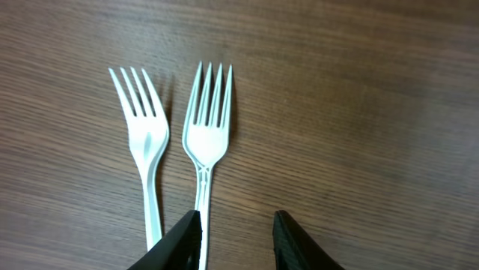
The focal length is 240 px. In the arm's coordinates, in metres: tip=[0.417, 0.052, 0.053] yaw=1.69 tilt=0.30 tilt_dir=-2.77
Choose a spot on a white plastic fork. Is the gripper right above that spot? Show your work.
White plastic fork: at (147, 122)
Where the gripper would land: (246, 171)
Offset right in the image ≈ -0.064 m
Offset up in the image ≈ 0.031 m
Image right, in the arm's axes = (cos(yaw), sin(yaw)) = (cos(1.69), sin(1.69)) = (-0.119, 0.993)
Image up, in the arm's axes = (-sin(yaw), cos(yaw)) = (-0.993, -0.119)
Move = offset right × image right + offset up × image up = -0.064 × (-0.119, 0.993) + 0.031 × (-0.993, -0.119) = (-0.023, -0.067) m
Target = tip + move = (0.417, 0.052) + (-0.023, -0.067) = (0.394, -0.015) m
Distance to move = √((-0.023)² + (-0.067)²) = 0.071 m
Lined up (within 0.02 m)? 0.071 ≥ 0.02, so no
